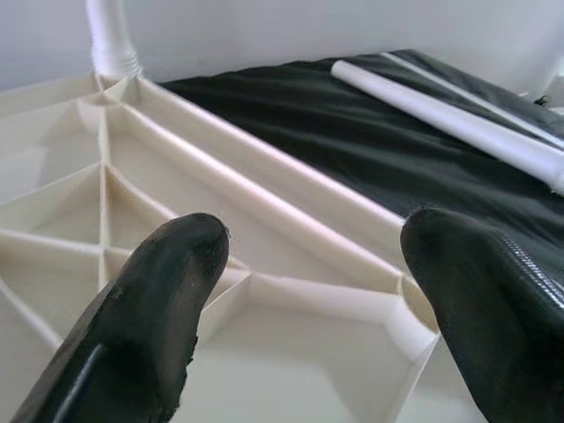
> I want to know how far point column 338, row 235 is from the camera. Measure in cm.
26.4 cm
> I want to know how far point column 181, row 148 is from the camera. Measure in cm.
33.6 cm
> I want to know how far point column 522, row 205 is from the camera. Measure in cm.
38.9 cm
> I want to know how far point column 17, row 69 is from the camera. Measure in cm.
39.7 cm
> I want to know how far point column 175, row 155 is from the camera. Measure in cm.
34.0 cm
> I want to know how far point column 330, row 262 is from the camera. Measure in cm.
25.8 cm
